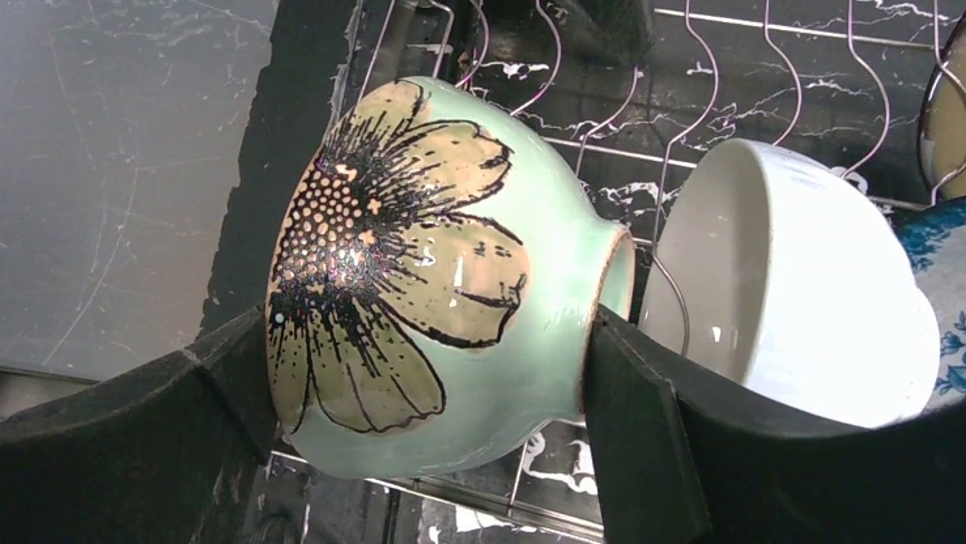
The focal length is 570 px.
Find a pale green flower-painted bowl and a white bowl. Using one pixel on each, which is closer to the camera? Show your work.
Pale green flower-painted bowl: pixel (451, 259), depth ≈ 11.7 cm
White bowl: pixel (782, 255), depth ≈ 14.4 cm
Depths: 11.7 < 14.4
Answer: pale green flower-painted bowl
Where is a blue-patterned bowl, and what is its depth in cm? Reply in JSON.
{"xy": [960, 239], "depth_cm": 20.2}
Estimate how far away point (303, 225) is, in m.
0.122
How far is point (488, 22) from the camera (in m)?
0.346
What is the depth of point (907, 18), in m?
0.320
